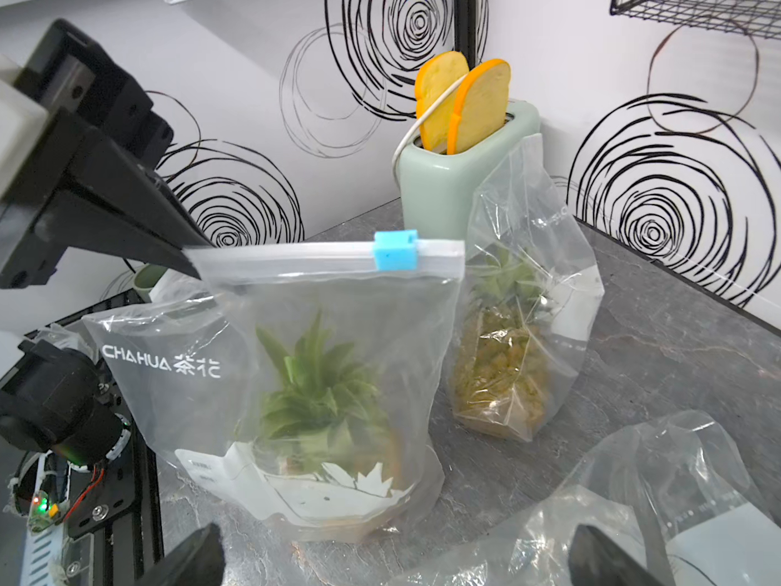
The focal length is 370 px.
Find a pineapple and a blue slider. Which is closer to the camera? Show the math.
Pineapple: pixel (324, 404), depth ≈ 21.1 cm
Blue slider: pixel (396, 250), depth ≈ 14.2 cm
Compare the depths: 14.2 < 21.1
Answer: blue slider
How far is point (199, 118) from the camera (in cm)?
58.4
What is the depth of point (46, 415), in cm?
36.5
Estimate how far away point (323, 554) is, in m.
0.358
